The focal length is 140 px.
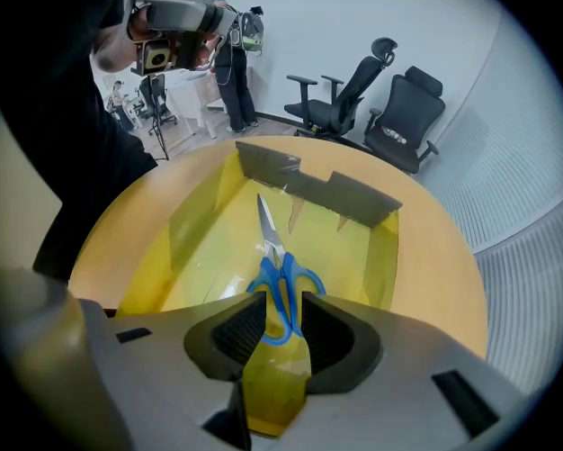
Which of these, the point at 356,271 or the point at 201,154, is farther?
the point at 201,154

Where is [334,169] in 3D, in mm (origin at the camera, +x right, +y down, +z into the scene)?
(85, -91, 203)

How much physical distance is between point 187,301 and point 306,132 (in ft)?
6.00

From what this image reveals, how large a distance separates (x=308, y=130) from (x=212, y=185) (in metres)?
1.81

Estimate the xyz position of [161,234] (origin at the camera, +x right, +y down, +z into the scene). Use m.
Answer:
(-0.109, 0.008, 0.101)

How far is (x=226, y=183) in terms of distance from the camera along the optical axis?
5.95 inches

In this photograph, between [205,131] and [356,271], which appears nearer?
[356,271]

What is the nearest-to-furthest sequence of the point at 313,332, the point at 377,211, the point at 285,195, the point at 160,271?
the point at 313,332 < the point at 160,271 < the point at 377,211 < the point at 285,195

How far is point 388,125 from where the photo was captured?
2.961 feet

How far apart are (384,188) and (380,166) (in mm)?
67

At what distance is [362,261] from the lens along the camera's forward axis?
131mm

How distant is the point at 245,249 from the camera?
0.13 m

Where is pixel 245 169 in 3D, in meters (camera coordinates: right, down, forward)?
(-0.046, -0.072, 0.166)

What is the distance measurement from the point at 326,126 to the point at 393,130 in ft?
2.30

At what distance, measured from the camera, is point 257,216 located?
0.501 feet

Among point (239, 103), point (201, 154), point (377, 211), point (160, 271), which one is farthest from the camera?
point (239, 103)

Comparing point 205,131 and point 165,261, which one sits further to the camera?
point 205,131

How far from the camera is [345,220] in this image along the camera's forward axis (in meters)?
0.15

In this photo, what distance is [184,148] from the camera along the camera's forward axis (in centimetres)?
139.5

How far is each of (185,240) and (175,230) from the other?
0.01 meters

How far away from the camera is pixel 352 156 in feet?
0.74

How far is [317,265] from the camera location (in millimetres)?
129

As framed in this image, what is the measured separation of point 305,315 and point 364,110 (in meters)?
1.78
